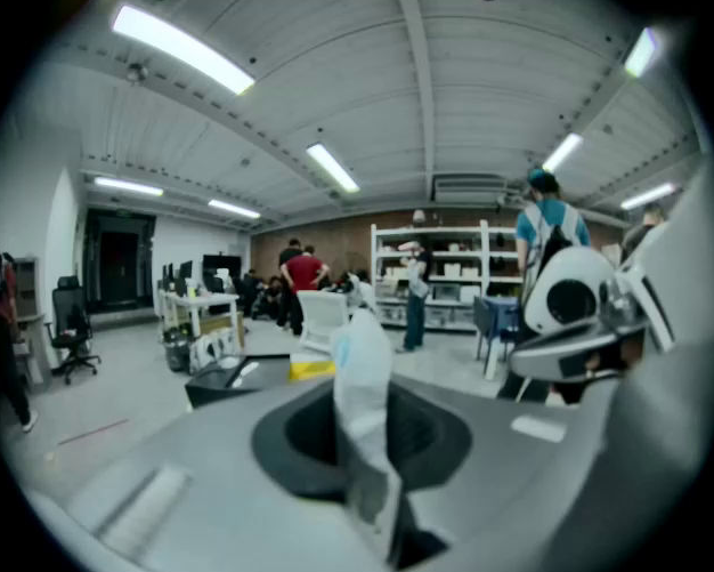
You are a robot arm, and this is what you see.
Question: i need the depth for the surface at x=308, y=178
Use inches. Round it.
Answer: 106 inches

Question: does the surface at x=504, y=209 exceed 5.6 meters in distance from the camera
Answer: no

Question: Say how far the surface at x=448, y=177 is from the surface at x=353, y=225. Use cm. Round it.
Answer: 230 centimeters

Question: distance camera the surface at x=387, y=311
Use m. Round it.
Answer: 3.14 meters

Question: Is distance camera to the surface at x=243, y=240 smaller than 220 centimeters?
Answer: no

